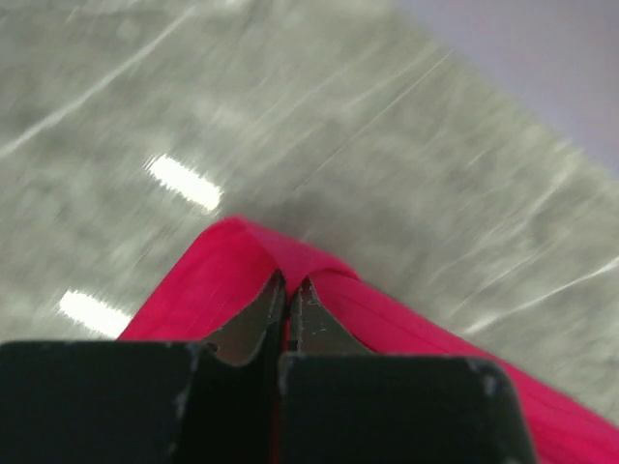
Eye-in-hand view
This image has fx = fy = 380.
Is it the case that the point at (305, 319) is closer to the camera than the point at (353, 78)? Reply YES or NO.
YES.
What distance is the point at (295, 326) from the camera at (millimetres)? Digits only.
93
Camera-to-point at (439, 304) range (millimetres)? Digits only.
215
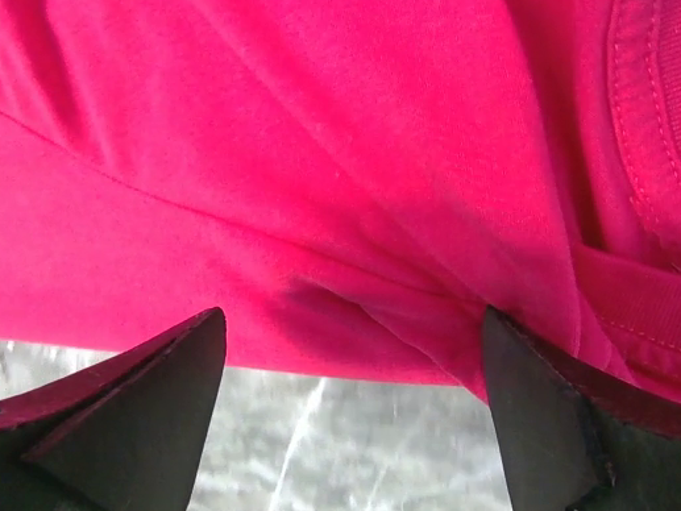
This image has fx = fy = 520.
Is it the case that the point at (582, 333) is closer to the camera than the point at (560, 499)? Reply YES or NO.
NO.
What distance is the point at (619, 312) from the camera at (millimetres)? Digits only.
122
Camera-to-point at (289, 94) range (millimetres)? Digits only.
141
